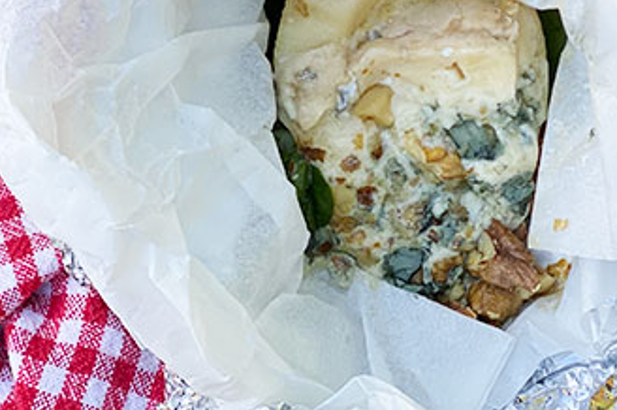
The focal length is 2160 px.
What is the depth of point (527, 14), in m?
0.71
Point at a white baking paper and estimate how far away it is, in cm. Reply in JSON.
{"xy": [200, 155], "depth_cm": 69.8}
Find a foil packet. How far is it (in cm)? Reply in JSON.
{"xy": [102, 196], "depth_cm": 65.9}
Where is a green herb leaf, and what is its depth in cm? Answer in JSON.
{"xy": [305, 183], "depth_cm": 71.7}
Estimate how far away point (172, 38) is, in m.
0.70
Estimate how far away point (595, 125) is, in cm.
69.3
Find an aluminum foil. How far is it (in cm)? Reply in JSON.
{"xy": [565, 388], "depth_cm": 69.3}
